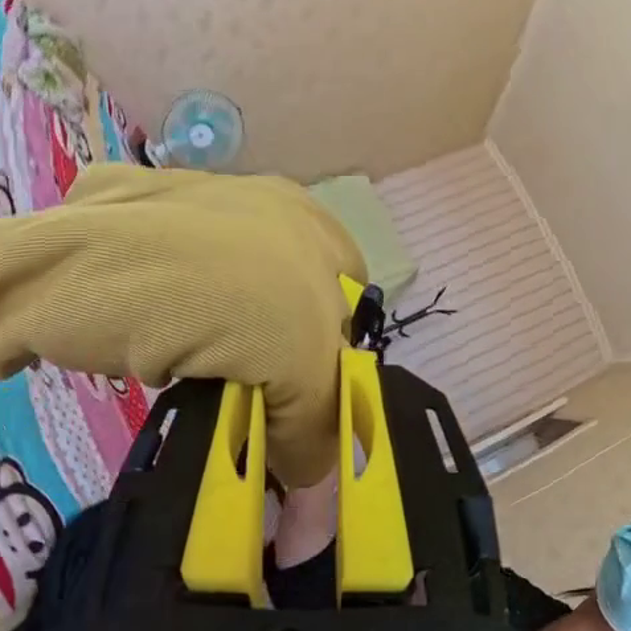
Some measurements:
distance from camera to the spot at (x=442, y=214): 276.4 cm
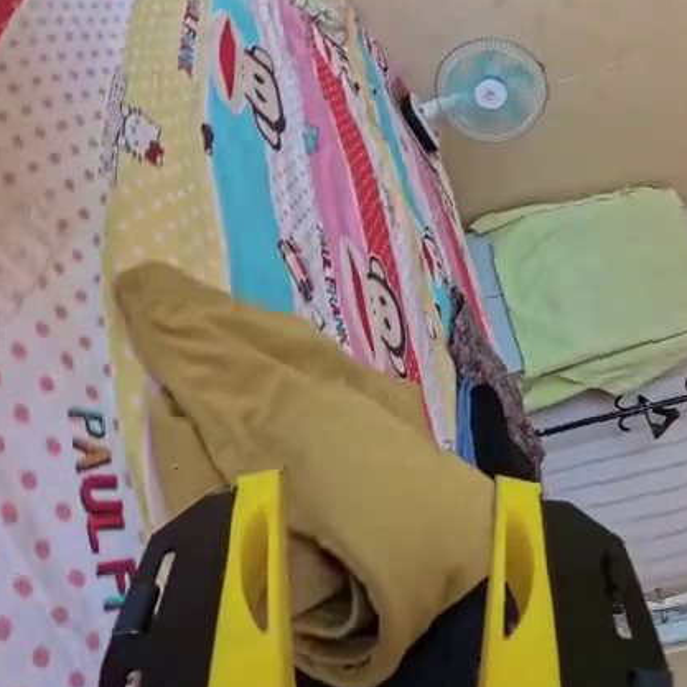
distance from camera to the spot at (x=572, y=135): 183.9 cm
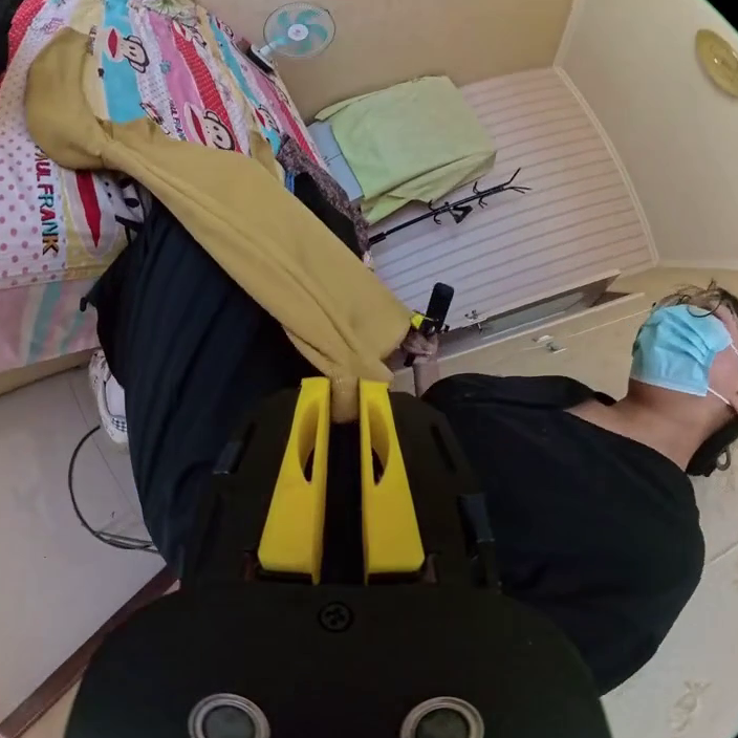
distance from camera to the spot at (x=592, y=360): 88.9 cm
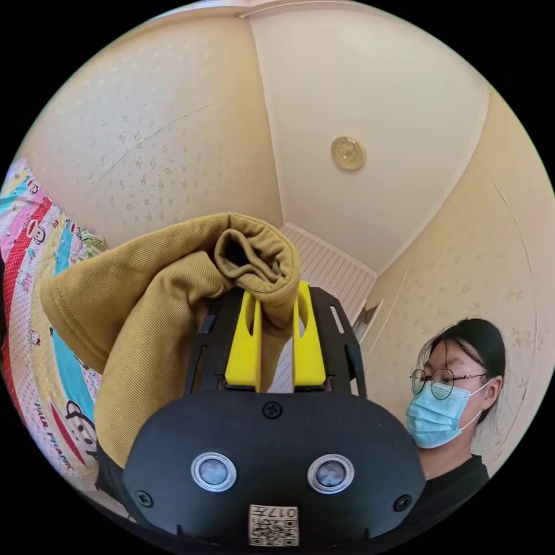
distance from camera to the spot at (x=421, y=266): 101.9 cm
